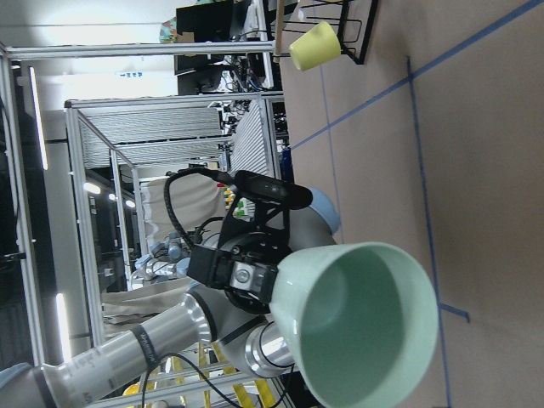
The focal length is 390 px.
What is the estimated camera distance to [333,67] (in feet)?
3.28

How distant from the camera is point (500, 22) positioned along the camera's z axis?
48.6 centimetres

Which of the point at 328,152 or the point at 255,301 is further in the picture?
the point at 328,152

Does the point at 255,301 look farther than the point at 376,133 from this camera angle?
No

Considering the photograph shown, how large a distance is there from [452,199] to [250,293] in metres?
0.40

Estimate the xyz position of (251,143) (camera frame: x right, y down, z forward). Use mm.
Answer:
(-136, -369, 2436)

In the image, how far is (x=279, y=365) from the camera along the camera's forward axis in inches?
22.88

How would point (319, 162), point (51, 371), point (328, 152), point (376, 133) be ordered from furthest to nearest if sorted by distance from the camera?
1. point (319, 162)
2. point (328, 152)
3. point (376, 133)
4. point (51, 371)

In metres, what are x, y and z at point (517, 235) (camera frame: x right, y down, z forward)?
(0.312, 0.042, 0.501)

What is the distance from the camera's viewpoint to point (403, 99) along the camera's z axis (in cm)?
71.3

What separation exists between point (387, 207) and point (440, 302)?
0.22 metres

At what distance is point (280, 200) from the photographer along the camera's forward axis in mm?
437

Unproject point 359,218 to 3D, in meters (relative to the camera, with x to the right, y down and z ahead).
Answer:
(0.211, 0.037, 0.956)

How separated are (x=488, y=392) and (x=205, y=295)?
1.495 ft

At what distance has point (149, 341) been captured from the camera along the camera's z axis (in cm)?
60.9

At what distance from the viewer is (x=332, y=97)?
1024 mm

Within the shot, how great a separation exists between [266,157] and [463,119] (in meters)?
1.60

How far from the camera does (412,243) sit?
29.24 inches

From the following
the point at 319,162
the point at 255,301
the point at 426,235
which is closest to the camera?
the point at 255,301

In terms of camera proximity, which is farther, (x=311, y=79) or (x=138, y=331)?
(x=311, y=79)

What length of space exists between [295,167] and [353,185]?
1.601 ft

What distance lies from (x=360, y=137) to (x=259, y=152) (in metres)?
1.38

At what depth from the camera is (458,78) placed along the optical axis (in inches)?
22.48
